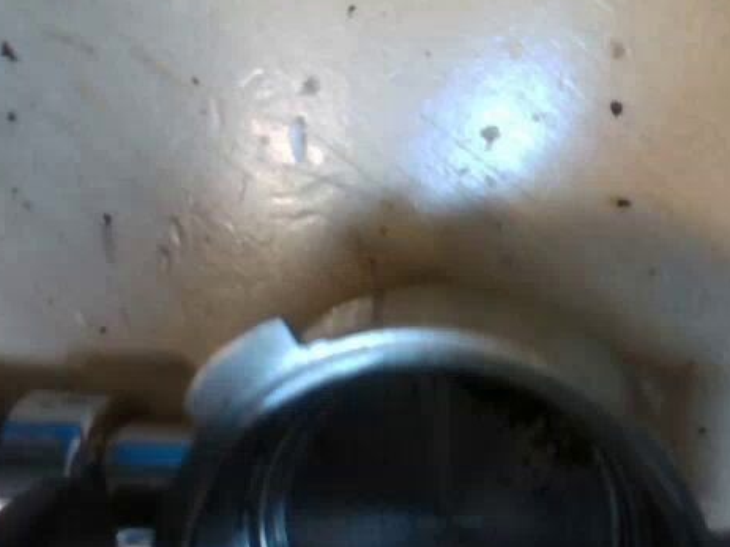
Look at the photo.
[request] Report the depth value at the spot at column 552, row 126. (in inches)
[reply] approximately 4.7 in
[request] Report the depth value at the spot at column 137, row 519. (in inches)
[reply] approximately 5.0 in
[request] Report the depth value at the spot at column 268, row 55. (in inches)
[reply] approximately 5.0 in
